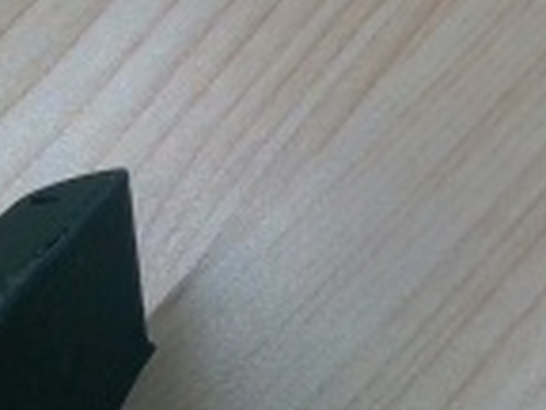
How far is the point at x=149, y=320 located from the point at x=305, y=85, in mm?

41

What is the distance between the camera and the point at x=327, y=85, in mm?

124

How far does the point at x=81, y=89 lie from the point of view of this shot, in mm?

128

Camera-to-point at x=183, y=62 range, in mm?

129

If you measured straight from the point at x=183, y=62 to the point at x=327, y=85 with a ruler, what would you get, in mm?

22

